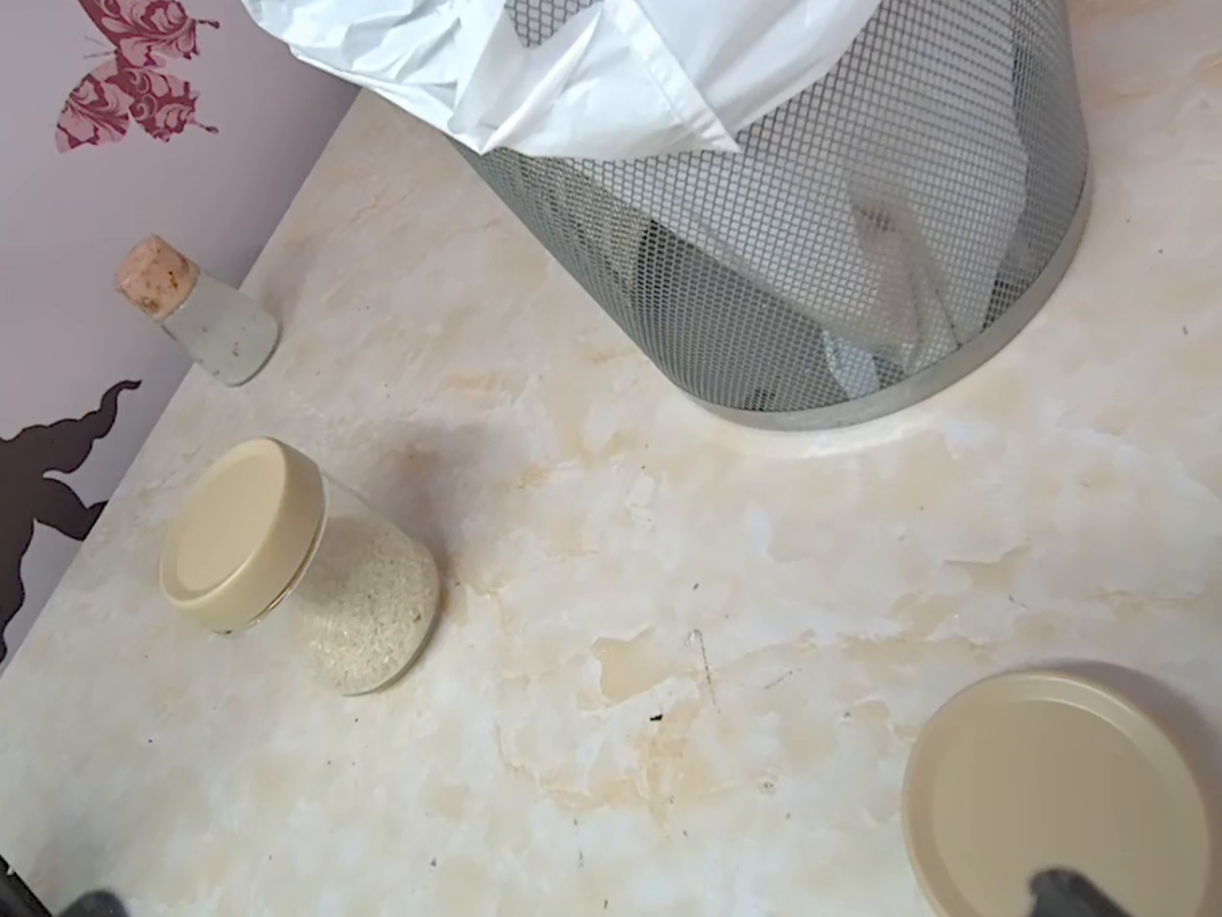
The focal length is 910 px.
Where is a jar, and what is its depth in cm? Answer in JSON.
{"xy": [284, 559], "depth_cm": 39.1}
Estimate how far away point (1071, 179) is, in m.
0.354
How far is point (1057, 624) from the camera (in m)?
0.304
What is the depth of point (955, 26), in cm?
27.8
